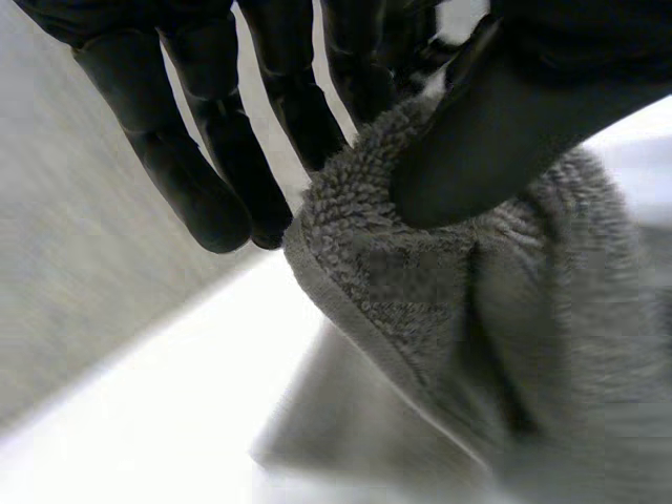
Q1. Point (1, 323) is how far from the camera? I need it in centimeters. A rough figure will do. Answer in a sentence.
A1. The distance from the camera to point (1, 323) is 56 centimetres.

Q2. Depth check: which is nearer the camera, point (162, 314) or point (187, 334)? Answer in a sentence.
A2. Looking at point (162, 314) and point (187, 334), the camera sits closer to point (187, 334).

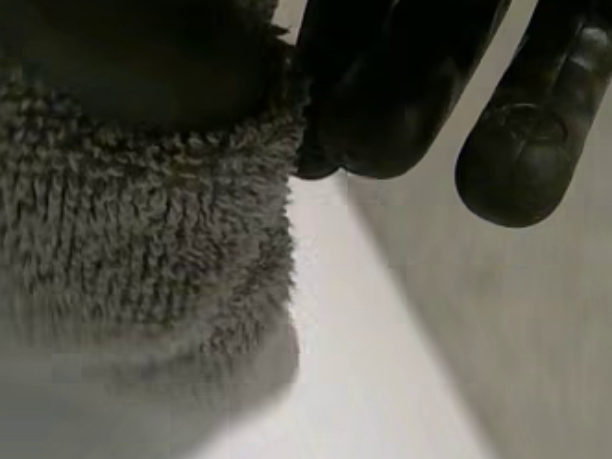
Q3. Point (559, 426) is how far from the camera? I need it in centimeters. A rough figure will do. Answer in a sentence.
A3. The distance from the camera to point (559, 426) is 60 centimetres.

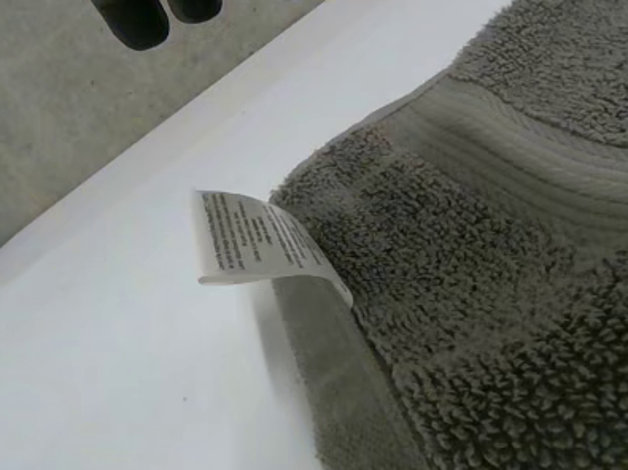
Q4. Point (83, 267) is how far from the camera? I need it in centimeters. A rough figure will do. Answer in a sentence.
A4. The distance from the camera to point (83, 267) is 43 centimetres.

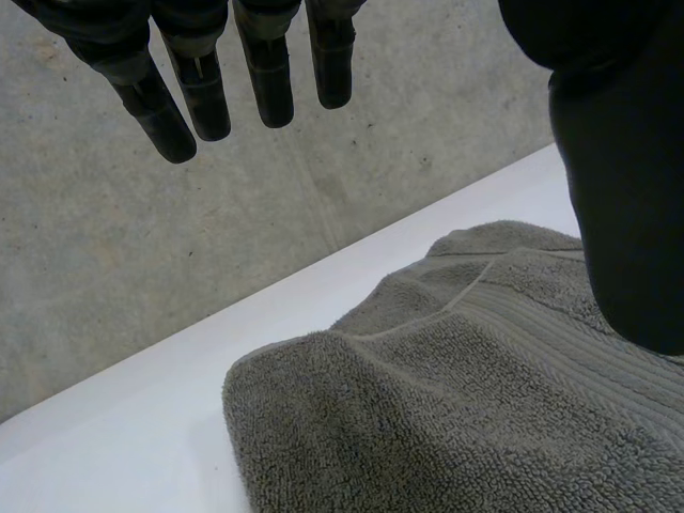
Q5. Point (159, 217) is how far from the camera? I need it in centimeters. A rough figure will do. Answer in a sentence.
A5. The distance from the camera to point (159, 217) is 60 centimetres.

